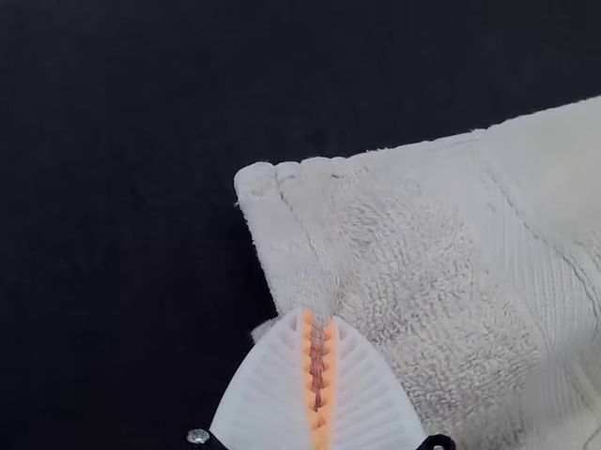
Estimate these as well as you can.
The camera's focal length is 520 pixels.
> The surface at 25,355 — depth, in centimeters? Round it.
15 cm
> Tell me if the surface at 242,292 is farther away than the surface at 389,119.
no
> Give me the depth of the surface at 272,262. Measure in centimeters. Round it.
14 cm
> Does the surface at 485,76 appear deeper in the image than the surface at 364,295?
yes
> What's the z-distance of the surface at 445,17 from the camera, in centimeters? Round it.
22 cm
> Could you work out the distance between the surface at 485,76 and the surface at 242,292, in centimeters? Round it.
13 cm
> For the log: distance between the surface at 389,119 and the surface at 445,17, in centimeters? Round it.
7 cm
